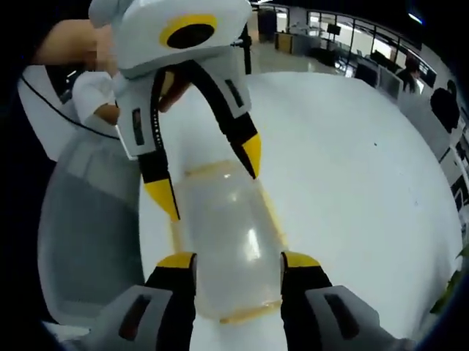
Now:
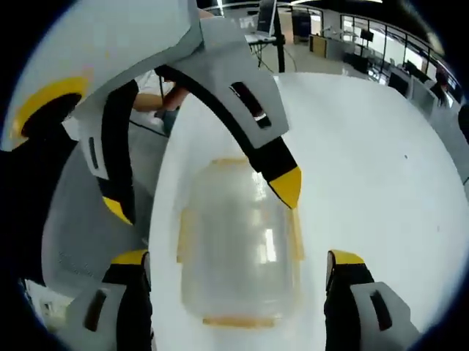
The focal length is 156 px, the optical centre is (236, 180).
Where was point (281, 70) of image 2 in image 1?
[247, 72]
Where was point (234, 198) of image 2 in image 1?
[215, 203]
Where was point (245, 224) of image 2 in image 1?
[229, 226]
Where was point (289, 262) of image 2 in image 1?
[274, 255]
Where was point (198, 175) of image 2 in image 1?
[178, 184]
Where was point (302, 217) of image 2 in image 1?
[280, 213]
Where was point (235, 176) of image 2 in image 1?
[214, 181]
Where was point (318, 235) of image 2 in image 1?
[298, 227]
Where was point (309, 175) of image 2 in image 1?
[282, 173]
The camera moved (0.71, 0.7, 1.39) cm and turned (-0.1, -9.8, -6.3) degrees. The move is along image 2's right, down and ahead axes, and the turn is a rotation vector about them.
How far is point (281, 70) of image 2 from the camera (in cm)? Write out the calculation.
Match in image 1: (247, 72)
Lens distortion: too large to triangulate
Depth by eye ≈ 68.6 cm
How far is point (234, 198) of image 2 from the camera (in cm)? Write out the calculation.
Match in image 1: (215, 203)
Lens distortion: small
Without the rotation = (215, 203) rotated by (0.1, 9.8, 6.3) degrees = (239, 202)
Parallax in x = 239 - 234 = 5 px, too small to triangulate
Depth by eye ≈ 23.9 cm
